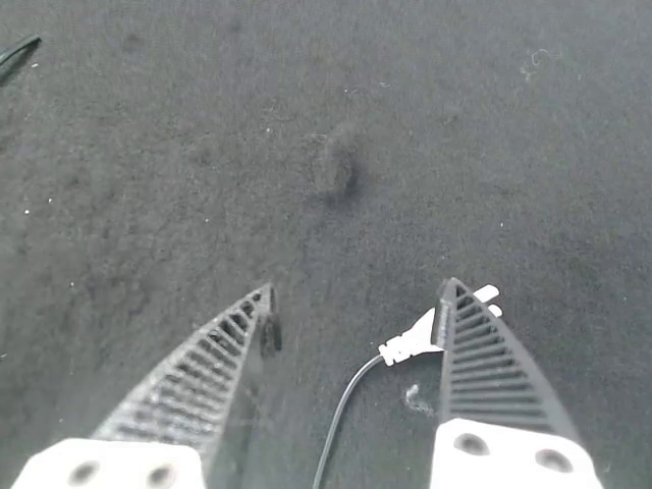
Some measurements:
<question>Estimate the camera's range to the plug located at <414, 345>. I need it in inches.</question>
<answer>Depth: 7.5 inches.</answer>
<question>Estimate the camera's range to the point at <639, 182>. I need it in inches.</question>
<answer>Depth: 8.9 inches.</answer>
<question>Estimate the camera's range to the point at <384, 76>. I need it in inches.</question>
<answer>Depth: 9.8 inches.</answer>
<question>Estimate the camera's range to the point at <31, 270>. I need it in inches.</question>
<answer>Depth: 8.0 inches.</answer>
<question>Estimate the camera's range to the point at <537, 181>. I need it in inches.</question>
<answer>Depth: 8.9 inches.</answer>
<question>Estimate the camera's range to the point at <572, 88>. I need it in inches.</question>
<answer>Depth: 9.8 inches.</answer>
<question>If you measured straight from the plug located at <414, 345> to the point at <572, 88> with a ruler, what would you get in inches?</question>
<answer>The distance is about 6.6 inches.</answer>
